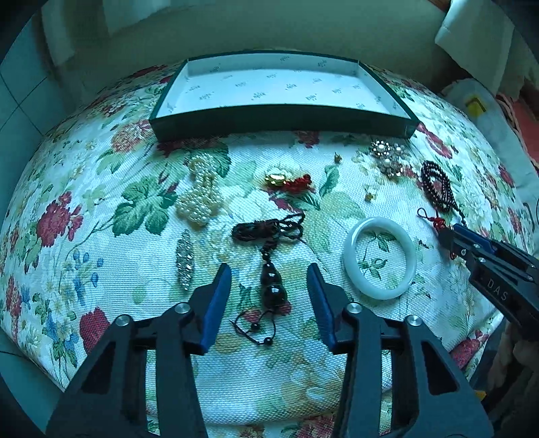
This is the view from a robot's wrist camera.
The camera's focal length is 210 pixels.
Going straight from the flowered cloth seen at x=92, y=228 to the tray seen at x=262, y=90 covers eleven inches.
